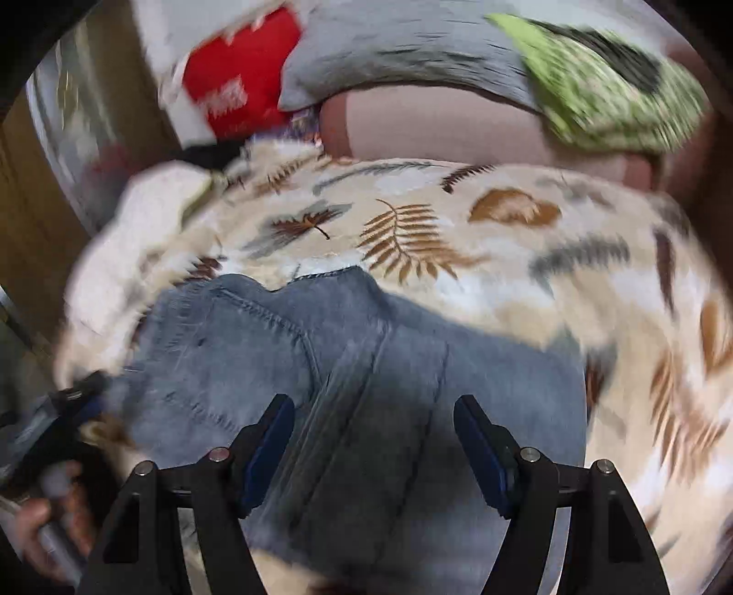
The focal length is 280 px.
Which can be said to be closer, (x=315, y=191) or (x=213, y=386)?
(x=213, y=386)

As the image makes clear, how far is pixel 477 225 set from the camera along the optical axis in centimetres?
32.3

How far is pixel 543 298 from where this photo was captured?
8.69 inches

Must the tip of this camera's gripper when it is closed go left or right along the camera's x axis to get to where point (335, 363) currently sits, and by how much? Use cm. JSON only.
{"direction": "left", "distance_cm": 3.0}

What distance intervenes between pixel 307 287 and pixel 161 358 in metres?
0.164

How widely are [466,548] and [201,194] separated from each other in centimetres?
69.2

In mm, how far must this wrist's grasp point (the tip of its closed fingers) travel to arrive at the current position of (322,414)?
78

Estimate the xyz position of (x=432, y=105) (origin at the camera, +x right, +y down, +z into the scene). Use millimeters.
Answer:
(124, -439, 438)

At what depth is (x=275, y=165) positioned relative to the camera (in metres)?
0.547

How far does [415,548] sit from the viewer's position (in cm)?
12.9

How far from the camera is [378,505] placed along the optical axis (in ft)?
0.487

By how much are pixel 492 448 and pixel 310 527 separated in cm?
13.8

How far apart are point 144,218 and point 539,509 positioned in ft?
2.323

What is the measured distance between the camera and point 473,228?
321 mm

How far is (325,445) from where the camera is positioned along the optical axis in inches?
6.96

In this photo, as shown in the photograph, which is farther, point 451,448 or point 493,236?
point 493,236

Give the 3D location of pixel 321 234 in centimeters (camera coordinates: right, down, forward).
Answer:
(-6.5, -11.4, 35.3)

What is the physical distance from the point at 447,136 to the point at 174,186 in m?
0.599

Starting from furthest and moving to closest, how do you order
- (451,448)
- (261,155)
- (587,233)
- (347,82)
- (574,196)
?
(261,155) > (347,82) > (574,196) > (587,233) > (451,448)

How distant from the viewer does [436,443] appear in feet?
0.546

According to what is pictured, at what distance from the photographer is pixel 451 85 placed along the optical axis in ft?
1.318

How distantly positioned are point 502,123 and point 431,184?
23.3cm

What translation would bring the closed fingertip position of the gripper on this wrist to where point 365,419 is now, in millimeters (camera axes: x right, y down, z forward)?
(-5, 30, 54)

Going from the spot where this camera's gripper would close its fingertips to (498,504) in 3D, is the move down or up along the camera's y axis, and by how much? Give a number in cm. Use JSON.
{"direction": "down", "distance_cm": 1.8}

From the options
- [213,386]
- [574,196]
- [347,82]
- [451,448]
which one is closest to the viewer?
[451,448]

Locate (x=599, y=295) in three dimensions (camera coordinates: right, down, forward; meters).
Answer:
(0.236, -0.027, 0.221)

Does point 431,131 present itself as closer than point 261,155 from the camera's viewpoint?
Yes
